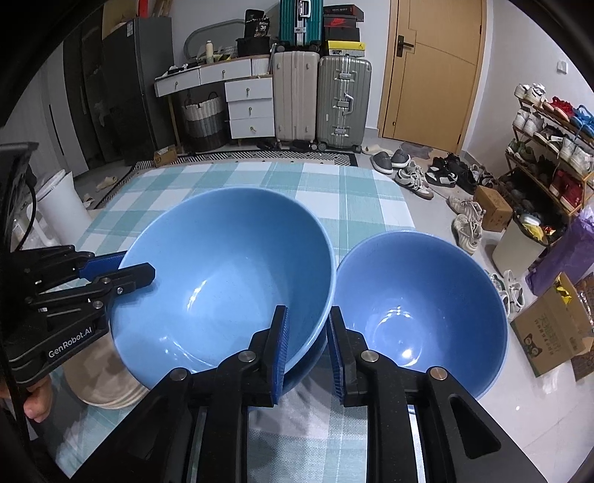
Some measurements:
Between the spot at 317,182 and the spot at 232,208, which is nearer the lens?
The spot at 232,208.
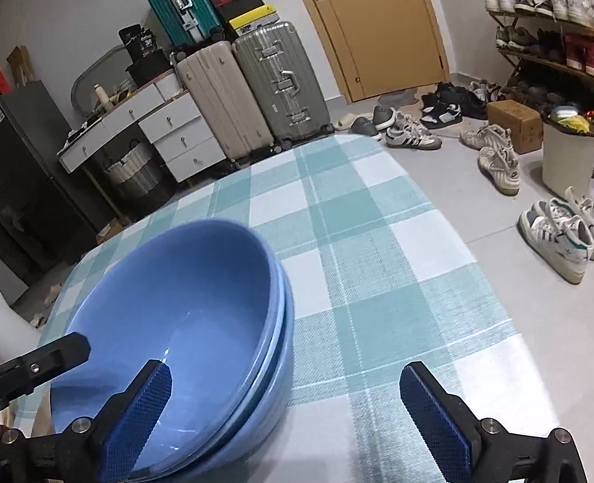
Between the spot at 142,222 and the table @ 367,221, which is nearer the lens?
The table @ 367,221.
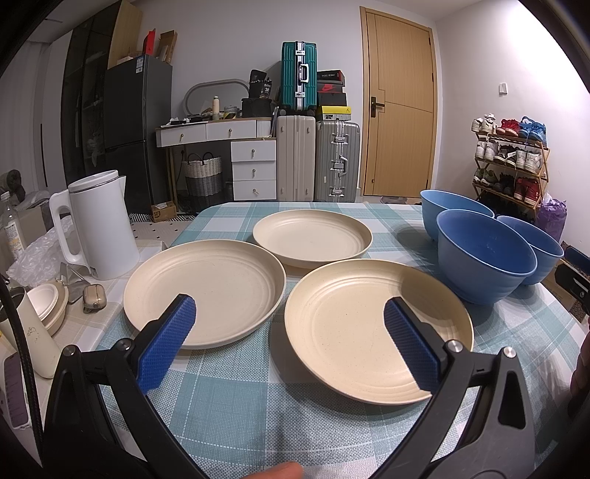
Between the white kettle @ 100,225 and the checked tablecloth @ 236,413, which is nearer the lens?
The checked tablecloth.
